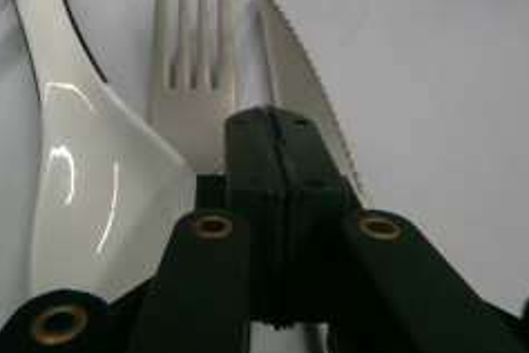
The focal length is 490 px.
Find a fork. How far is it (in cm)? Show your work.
Location: (193, 88)
Endpoints: (152, 58), (233, 58)
Size in the image = 233 - 152 = 81 px
Actual size ≈ 2.4 cm
Distance = focal length * actual size / size in the image = 490 * 2.4 / 81 = 14.5 cm
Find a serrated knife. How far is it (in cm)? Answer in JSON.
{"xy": [300, 94], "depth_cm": 13.8}
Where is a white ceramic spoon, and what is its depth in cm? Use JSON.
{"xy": [117, 179], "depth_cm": 12.2}
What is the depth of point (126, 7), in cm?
15.5
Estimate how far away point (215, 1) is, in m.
0.16
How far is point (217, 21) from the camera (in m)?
0.15
